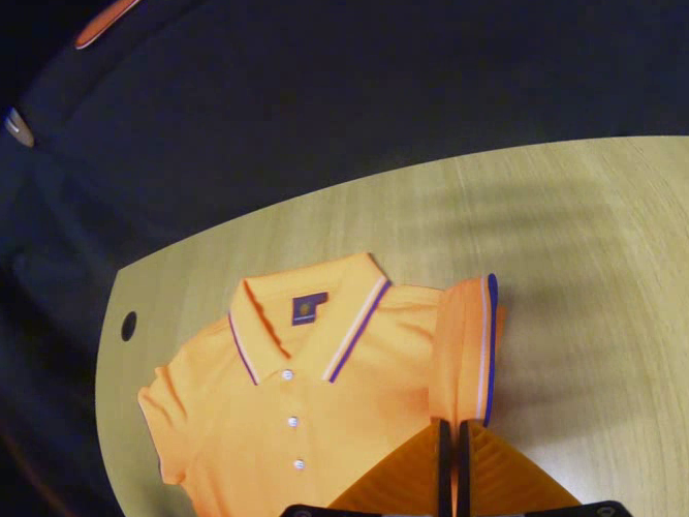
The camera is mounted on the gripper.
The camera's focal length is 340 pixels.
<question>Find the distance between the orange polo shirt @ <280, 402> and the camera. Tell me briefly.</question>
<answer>Maybe 26.5 cm.</answer>
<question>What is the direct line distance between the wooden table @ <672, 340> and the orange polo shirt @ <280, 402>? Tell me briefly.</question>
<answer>33.1 cm</answer>
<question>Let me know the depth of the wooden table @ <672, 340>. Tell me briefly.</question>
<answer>That's 14.7 cm.</answer>
